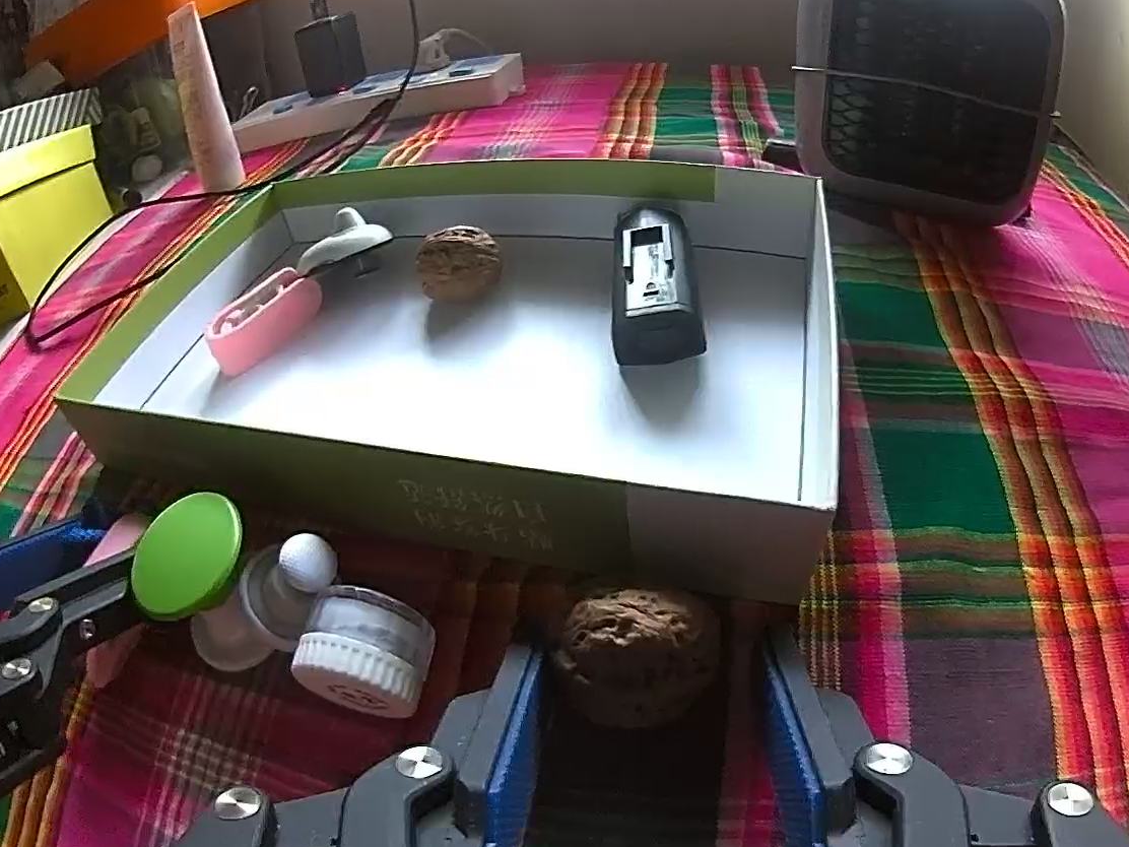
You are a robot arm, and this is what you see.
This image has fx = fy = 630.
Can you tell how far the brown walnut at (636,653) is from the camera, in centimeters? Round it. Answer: 10 centimeters
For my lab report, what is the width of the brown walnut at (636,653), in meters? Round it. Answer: 0.03 meters
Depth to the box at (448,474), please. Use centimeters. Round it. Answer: 12 centimeters
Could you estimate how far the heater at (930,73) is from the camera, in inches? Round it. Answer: 8 inches
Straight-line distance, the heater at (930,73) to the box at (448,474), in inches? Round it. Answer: 9 inches
